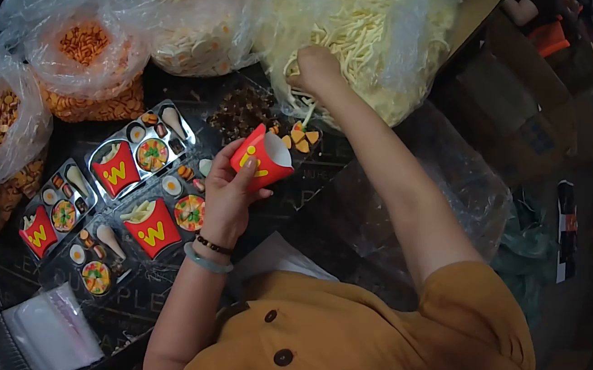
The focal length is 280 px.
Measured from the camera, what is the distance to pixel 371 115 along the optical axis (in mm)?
377

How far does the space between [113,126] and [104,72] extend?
0.133 metres

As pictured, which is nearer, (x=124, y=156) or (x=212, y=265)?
(x=212, y=265)

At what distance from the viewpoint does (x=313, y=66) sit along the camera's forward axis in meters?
0.414

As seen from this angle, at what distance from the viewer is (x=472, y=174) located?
2.806 ft

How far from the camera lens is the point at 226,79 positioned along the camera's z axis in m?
0.491

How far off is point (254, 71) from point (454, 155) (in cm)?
73.1

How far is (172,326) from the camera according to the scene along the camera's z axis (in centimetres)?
30.7

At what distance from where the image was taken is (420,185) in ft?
1.064

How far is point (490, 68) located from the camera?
2.396 ft

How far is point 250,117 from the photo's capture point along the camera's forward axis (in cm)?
46.2

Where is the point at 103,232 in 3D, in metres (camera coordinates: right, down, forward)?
(-0.311, 0.086, 0.372)

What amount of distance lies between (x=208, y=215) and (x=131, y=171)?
0.182 m

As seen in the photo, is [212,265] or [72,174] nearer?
[212,265]

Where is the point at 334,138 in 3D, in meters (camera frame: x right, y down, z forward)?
(0.069, -0.084, 0.501)

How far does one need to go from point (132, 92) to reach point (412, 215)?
49.5 cm

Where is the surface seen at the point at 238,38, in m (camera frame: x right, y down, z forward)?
(-0.093, -0.242, 0.407)

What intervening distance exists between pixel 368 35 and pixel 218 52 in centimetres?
27.5

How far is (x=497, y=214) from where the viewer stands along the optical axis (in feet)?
2.544

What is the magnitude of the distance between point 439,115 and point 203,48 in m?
0.775
